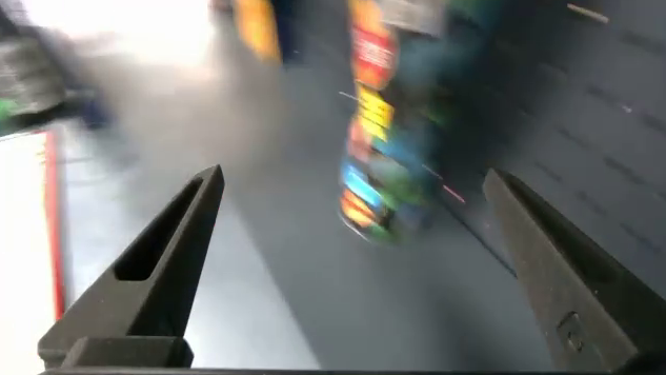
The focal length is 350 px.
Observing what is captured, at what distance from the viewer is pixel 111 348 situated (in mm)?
60

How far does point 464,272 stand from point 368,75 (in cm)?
18.2

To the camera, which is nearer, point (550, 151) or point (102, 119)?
point (550, 151)

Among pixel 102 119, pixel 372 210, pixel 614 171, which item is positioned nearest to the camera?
pixel 614 171

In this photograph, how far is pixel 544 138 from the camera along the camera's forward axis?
0.647 ft

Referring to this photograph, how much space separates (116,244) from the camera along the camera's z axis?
28.9cm

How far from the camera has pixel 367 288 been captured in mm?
268

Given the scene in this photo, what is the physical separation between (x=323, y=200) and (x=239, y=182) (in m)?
0.084

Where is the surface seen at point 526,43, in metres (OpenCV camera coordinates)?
(0.102, -0.076, 0.182)

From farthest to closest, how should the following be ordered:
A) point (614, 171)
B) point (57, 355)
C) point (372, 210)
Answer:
point (372, 210), point (614, 171), point (57, 355)

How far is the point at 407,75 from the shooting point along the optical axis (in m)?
0.168

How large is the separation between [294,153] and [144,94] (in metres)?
0.216

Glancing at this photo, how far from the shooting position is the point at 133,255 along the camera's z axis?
0.081 metres

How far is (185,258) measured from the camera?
90 mm

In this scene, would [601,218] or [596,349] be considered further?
[601,218]

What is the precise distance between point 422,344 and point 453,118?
0.529 ft

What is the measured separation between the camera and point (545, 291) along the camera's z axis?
0.089 metres

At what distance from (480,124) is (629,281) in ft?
0.550

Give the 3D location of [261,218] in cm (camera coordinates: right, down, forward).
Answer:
(-6.4, 2.8, 30.7)

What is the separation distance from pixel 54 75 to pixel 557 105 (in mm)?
275

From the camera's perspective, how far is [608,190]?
7.03 inches

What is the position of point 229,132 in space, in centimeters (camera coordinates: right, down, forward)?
(-11.3, -6.1, 37.9)

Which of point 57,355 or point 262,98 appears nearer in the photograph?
point 57,355
